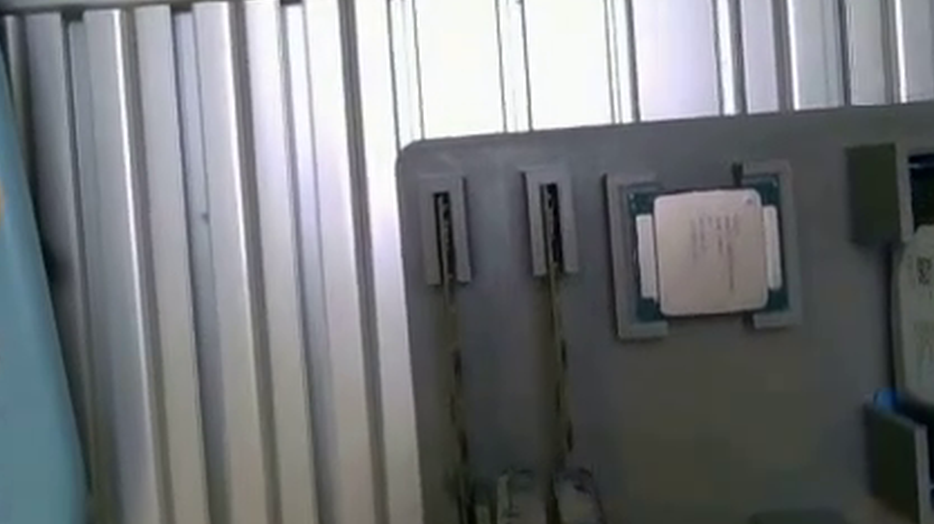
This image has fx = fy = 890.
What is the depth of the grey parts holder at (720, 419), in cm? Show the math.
Actual size: about 17.2 cm
Opposite edges: (413, 368), (887, 334)
Apparent size = sqrt((887 - 413)^2 + (368 - 334)^2) = 475 px
Depth = focal length * actual size / apparent size = 890 * 17.2 / 475 = 32.2 cm
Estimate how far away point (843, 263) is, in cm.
31.7
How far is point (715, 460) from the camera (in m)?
0.317
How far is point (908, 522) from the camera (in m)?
0.318
